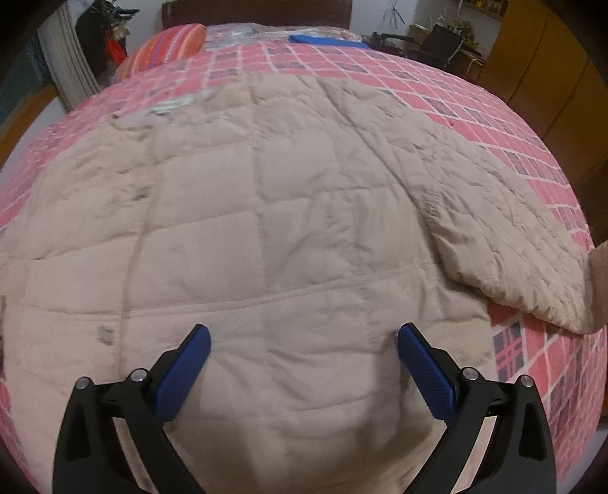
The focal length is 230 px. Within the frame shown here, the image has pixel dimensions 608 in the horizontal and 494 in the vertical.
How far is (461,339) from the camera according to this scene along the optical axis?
0.106 m

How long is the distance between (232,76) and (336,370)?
0.339 metres

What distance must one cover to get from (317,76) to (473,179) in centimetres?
19.1

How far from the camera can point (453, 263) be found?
0.118m

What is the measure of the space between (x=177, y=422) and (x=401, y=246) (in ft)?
0.515

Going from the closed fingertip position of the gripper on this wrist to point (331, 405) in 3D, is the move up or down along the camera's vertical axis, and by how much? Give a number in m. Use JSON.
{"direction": "down", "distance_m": 0.035}

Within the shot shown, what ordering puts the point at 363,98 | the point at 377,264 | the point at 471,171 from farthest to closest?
1. the point at 363,98
2. the point at 471,171
3. the point at 377,264

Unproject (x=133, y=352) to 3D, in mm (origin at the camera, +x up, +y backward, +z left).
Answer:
(-52, -97, 95)

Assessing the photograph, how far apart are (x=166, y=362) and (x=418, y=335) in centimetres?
10.6

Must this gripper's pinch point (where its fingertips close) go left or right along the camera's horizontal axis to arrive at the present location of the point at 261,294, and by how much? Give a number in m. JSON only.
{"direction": "left", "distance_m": 0.021}

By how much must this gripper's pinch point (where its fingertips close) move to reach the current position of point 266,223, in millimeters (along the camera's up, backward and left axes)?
(55, -1, 21)

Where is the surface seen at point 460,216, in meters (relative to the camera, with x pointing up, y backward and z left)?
(0.027, -0.123, -0.101)

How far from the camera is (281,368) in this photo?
0.101m

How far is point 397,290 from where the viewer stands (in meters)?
0.119

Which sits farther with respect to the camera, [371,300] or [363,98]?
[363,98]

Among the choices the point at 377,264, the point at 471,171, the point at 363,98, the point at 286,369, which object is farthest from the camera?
the point at 363,98

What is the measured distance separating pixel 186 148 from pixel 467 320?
0.236 meters

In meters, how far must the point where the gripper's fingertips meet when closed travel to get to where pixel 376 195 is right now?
0.089

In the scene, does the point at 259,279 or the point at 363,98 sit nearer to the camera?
the point at 259,279

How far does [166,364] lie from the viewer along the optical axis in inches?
2.75

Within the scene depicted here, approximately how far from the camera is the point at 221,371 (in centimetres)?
9.6

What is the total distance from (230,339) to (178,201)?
9.7cm

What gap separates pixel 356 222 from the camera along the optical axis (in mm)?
132

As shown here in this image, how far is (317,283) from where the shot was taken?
0.390ft

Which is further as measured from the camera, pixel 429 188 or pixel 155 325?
pixel 429 188

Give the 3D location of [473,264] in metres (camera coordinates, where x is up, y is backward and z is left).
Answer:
(-0.003, -0.110, -0.099)

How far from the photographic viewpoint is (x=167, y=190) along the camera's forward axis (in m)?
0.141
